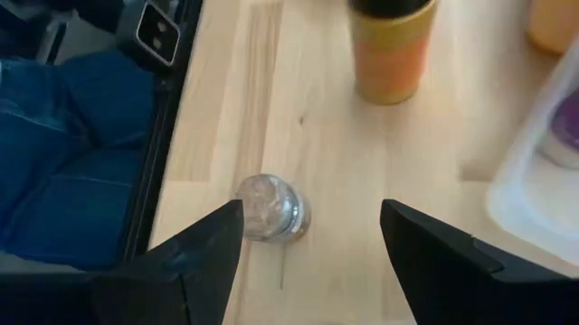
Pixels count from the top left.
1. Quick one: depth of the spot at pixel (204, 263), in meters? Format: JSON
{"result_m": 0.064}
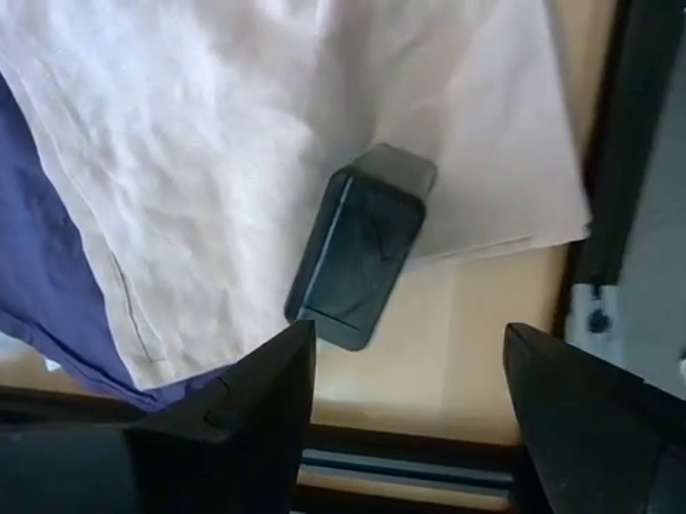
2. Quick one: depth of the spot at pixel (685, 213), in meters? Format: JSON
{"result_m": 0.205}
